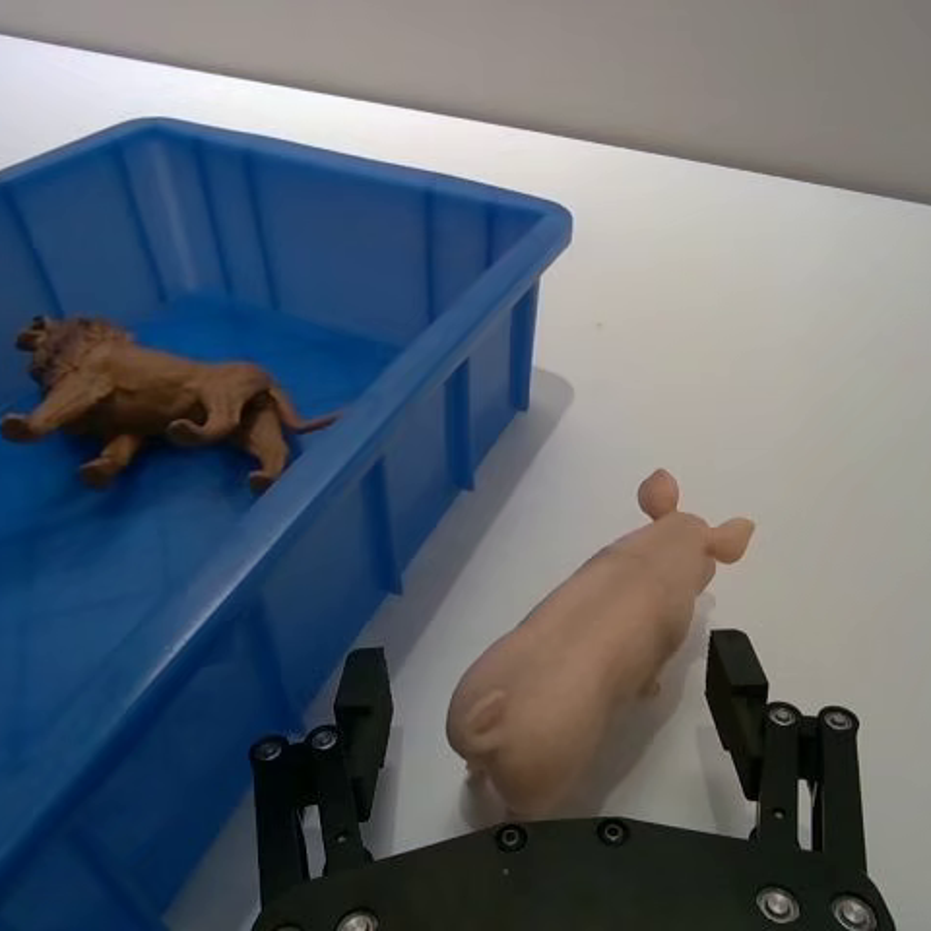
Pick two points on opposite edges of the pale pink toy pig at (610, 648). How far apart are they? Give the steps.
Actual size ≈ 3.0 cm
Edges: (552, 593), (652, 687)
Apparent size = √((652 − 552)² + (687 − 593)²) = 137 px
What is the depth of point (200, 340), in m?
0.306
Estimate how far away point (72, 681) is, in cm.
19.4
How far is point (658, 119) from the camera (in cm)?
48.9
